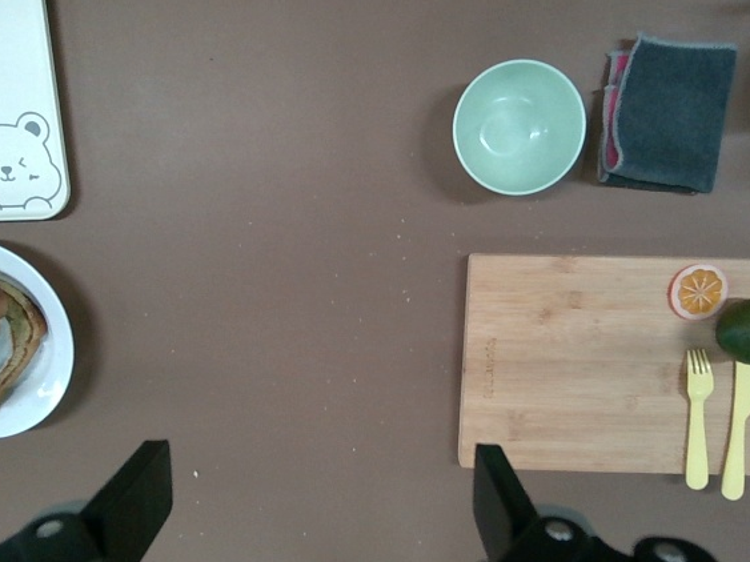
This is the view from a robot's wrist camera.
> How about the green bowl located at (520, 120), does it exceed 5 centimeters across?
yes
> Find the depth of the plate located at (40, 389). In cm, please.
It's 57.4 centimeters away.
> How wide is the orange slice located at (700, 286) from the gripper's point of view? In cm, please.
I'd estimate 5.7 centimeters.
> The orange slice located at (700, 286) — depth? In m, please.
0.521 meters or so.
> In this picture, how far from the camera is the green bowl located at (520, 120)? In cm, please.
It's about 50.5 centimeters away.
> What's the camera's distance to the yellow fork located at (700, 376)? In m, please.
Around 0.531 meters.
